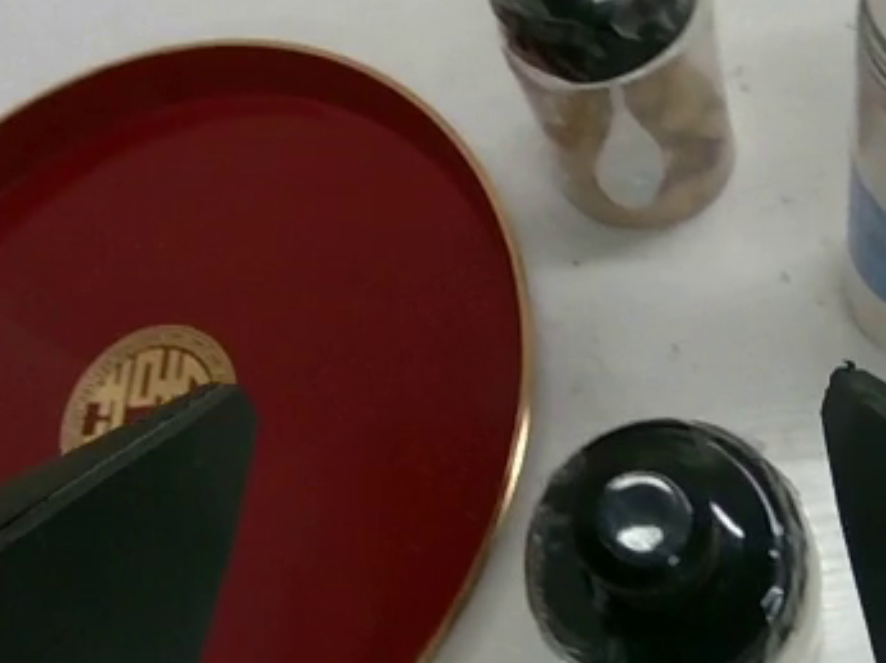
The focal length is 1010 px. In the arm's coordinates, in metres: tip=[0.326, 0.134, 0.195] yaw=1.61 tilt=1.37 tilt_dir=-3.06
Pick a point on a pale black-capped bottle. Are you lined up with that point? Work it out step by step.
Pale black-capped bottle: pixel (669, 556)
Going straight down, the gripper lands at: (597, 483)
Offset right in the image ≈ 0.013 m
Offset up in the image ≈ -0.016 m
Image right, in the arm's axes = (cos(yaw), sin(yaw)) = (cos(1.61), sin(1.61)) = (-0.039, 0.999)
Image up, in the arm's axes = (-sin(yaw), cos(yaw)) = (-0.999, -0.039)
Move = offset right × image right + offset up × image up = 0.013 × (-0.039, 0.999) + (-0.016) × (-0.999, -0.039) = (0.015, 0.014) m
New position = tip + move = (0.326, 0.134) + (0.015, 0.014) = (0.341, 0.148) m
Distance to move = √(0.015² + 0.014²) = 0.021 m
Lined up (within 0.02 m)? 0.021 ≥ 0.02, so no
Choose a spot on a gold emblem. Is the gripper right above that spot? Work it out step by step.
Gold emblem: pixel (157, 364)
Going straight down, the gripper lands at: (597, 483)
Offset right in the image ≈ -0.191 m
Offset up in the image ≈ 0.095 m
Image right, in the arm's axes = (cos(yaw), sin(yaw)) = (cos(1.61), sin(1.61)) = (-0.039, 0.999)
Image up, in the arm's axes = (-sin(yaw), cos(yaw)) = (-0.999, -0.039)
Move = offset right × image right + offset up × image up = -0.191 × (-0.039, 0.999) + 0.095 × (-0.999, -0.039) = (-0.087, -0.195) m
New position = tip + move = (0.326, 0.134) + (-0.087, -0.195) = (0.239, -0.061) m
Distance to move = √((-0.087)² + (-0.195)²) = 0.214 m
Lined up (within 0.02 m)? 0.214 ≥ 0.02, so no
